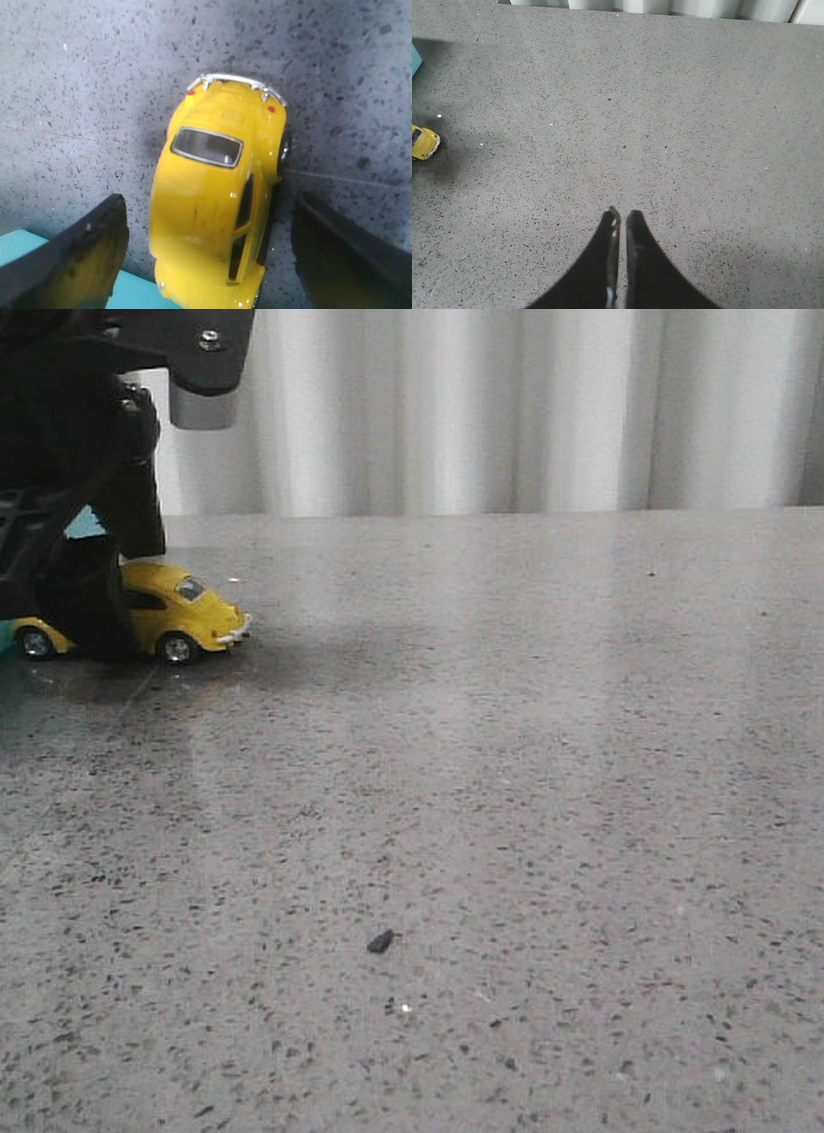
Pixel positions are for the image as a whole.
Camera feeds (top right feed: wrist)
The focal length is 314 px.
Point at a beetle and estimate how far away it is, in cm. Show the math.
Location: (423, 143)
Opposite edges: (426, 128), (426, 159)
Span in pixels = 159 - 128 = 31 px
True span: about 4.4 cm
Distance from the camera = focal length * true span / span in pixels = 314 * 4.4 / 31 = 44.6 cm
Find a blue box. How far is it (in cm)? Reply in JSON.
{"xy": [415, 59], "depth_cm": 54.2}
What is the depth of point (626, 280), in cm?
7.1
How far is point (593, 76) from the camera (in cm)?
53.0
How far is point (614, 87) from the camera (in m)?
0.517
